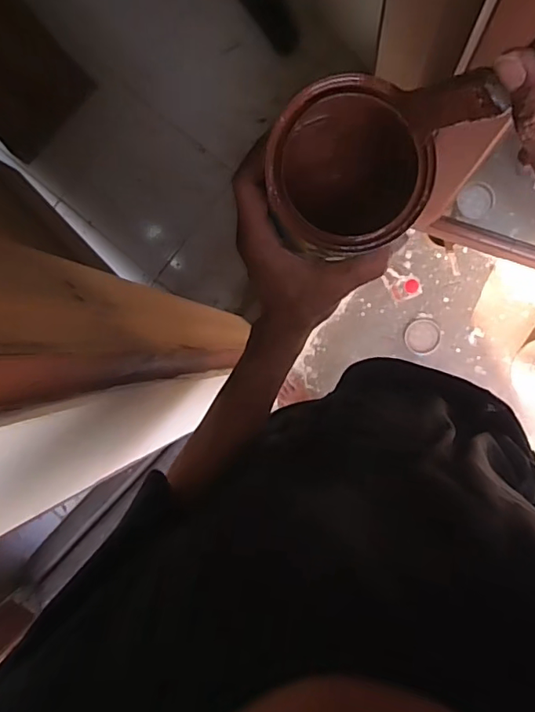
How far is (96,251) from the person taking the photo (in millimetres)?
1581

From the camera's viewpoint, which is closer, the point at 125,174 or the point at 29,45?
the point at 29,45

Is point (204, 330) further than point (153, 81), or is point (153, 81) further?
point (153, 81)

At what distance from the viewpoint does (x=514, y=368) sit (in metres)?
1.306

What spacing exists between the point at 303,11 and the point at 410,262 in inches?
30.50

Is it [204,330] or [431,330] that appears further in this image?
[431,330]

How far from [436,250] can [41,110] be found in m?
1.216

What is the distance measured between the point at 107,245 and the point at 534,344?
1253 mm

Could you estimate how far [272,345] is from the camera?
43.0 cm

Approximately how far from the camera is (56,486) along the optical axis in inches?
16.42

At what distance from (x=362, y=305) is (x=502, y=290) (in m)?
0.352

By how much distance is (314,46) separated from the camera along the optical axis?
1478mm

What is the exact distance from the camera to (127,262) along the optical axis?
162.9 cm

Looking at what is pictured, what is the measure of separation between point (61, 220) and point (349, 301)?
87.2 centimetres

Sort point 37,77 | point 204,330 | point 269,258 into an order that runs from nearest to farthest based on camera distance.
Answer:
point 269,258 → point 204,330 → point 37,77

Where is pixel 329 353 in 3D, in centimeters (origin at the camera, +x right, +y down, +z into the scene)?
(16.7, -0.6, 139.1)

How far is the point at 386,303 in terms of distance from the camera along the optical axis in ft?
4.550

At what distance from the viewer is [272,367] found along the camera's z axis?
439 mm

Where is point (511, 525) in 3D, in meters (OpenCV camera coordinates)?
(0.140, 0.097, 0.294)

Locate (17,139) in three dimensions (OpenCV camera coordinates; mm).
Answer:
(-728, -633, 1553)

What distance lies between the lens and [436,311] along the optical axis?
136.4 cm

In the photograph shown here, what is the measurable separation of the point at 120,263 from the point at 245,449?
1293mm

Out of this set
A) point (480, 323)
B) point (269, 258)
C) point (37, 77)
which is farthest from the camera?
point (37, 77)
